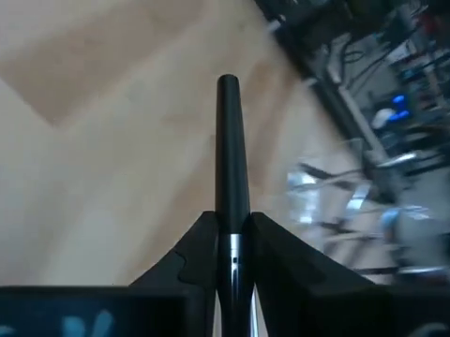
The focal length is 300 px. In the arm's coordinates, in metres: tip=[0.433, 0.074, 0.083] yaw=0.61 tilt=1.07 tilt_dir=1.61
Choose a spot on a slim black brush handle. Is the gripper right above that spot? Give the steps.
Slim black brush handle: pixel (228, 160)
Where the gripper would land: (101, 257)
Error right in the picture ≈ -0.010 m (measured in the arm's xy plane; from this camera angle, the point appears right of the landing spot)
Error up in the picture ≈ 0.018 m
Picture right, in the arm's axes = (cos(yaw), sin(yaw)) = (cos(0.61), sin(0.61)) = (0.820, 0.573)
Picture up, in the arm's axes = (-sin(yaw), cos(yaw)) = (-0.573, 0.820)
Move = error right × picture right + error up × picture up = -0.010 × (0.820, 0.573) + 0.018 × (-0.573, 0.820) = (-0.019, 0.009) m
Target = tip + move = (0.433, 0.074) + (-0.019, 0.009) = (0.414, 0.083) m
Distance to move = √((-0.019)² + 0.009²) = 0.021 m
Lined up (within 0.02 m)? 0.021 ≥ 0.02, so no
